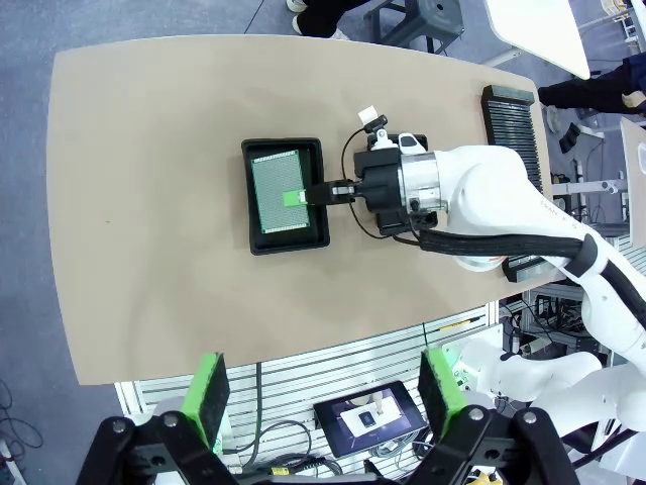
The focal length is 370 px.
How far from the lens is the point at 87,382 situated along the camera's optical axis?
1.680 ft

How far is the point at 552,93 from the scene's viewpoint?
6.433ft

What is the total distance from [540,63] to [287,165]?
107.83 inches

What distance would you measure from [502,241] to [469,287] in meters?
0.45

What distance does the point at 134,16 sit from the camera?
47.61 inches

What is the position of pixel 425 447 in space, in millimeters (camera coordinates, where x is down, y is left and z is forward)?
(597, -308, 941)

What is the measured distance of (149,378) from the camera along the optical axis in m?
0.55

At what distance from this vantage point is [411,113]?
71.2 cm

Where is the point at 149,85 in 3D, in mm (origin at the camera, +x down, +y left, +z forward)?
(-276, 295, 530)

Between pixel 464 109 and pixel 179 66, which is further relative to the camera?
pixel 464 109

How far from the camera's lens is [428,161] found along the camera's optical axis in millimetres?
470

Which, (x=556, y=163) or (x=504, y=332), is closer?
(x=504, y=332)

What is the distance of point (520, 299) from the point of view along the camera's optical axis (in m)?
1.94

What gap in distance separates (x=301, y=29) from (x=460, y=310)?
1.34 meters

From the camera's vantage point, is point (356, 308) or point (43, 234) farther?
point (43, 234)

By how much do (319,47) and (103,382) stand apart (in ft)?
2.42

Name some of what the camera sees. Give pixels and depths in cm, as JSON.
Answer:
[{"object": "board", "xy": [275, 191], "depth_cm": 55.3}]

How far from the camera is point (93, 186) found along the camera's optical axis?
0.51 m
